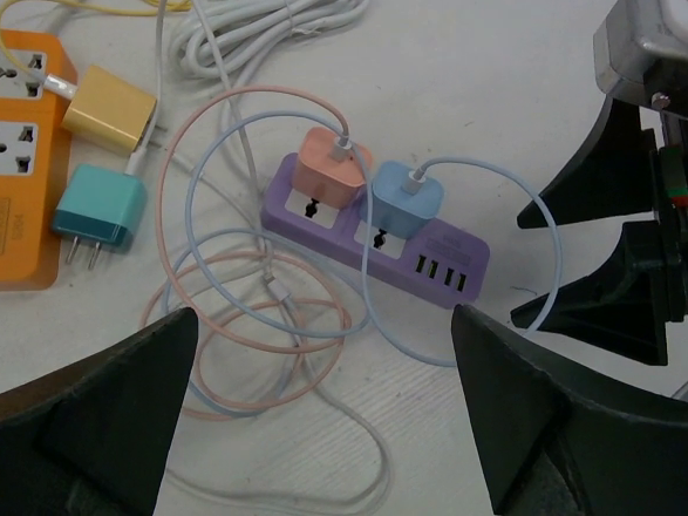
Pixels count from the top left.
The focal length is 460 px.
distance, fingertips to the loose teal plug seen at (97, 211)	18.9 centimeters
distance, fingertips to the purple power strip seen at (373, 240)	15.6 centimeters
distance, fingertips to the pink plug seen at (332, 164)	13.2 centimeters
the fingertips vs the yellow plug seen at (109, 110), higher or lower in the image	lower
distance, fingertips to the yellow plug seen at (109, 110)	21.9 centimeters
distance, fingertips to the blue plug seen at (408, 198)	13.4 centimeters
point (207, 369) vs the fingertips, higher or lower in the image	lower
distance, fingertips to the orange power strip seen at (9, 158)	22.9 centimeters
